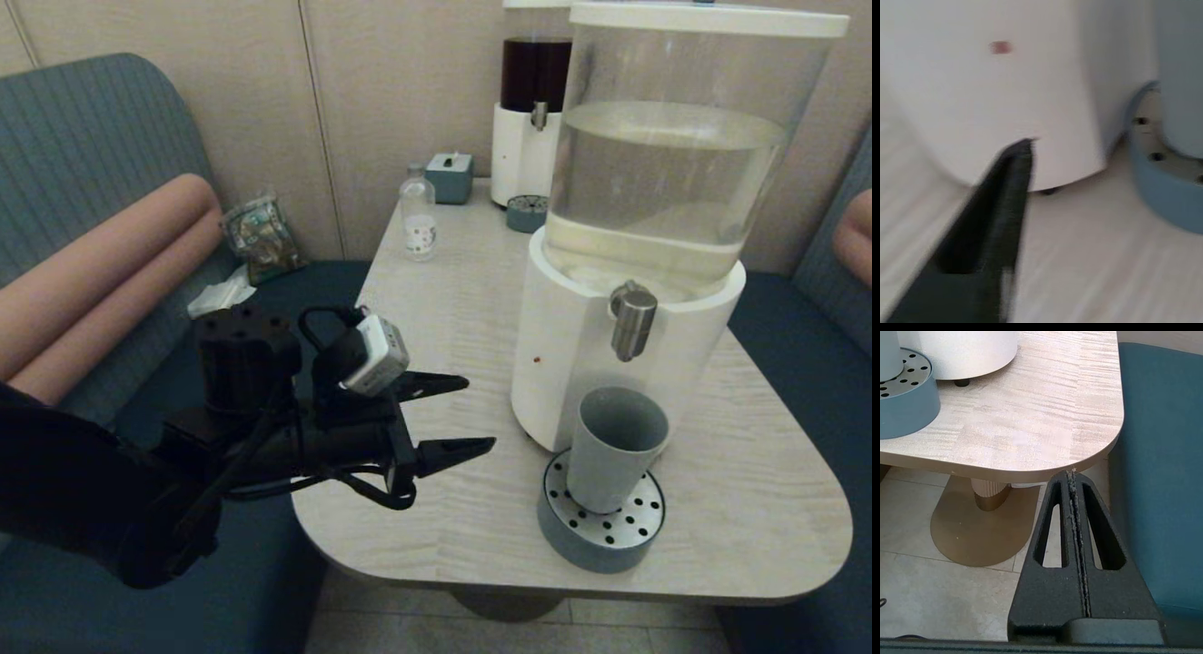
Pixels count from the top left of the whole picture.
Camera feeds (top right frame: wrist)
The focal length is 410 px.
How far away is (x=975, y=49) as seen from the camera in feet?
0.762

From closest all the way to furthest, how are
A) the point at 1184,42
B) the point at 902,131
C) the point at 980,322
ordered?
the point at 980,322, the point at 1184,42, the point at 902,131

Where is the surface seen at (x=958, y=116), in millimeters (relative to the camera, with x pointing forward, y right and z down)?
(280, -55, -29)

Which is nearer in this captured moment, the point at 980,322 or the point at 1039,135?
the point at 980,322

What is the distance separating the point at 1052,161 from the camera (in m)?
0.289

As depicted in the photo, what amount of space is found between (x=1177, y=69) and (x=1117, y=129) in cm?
10.1

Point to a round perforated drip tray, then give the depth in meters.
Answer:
(1192, 194), 0.250 meters

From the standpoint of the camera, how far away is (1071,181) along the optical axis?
11.96 inches

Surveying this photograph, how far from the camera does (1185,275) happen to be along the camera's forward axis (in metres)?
0.252

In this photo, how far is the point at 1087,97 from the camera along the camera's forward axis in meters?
0.262

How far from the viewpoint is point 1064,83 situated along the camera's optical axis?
250 millimetres

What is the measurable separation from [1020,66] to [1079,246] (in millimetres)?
130

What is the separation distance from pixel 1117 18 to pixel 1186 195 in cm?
12.1

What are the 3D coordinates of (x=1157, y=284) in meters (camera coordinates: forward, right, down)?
(0.252, 0.074, 0.079)

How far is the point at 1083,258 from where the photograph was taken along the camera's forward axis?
0.278m

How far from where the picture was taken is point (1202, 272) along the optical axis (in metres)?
0.252

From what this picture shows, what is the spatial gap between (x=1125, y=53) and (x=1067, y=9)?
0.235ft

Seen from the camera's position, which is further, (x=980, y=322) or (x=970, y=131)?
(x=970, y=131)
